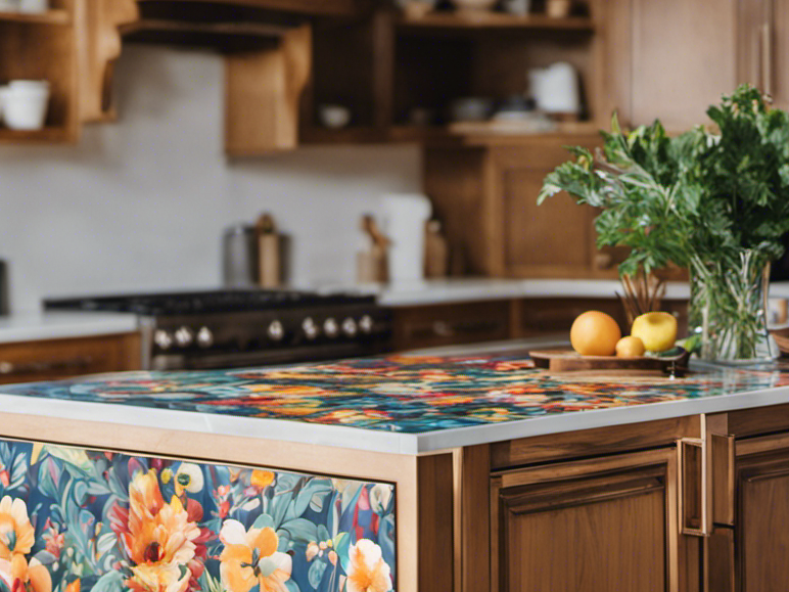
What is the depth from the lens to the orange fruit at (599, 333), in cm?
262.5
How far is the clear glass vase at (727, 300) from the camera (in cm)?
274.4
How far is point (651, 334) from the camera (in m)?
2.662
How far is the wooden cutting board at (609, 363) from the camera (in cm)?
254.1
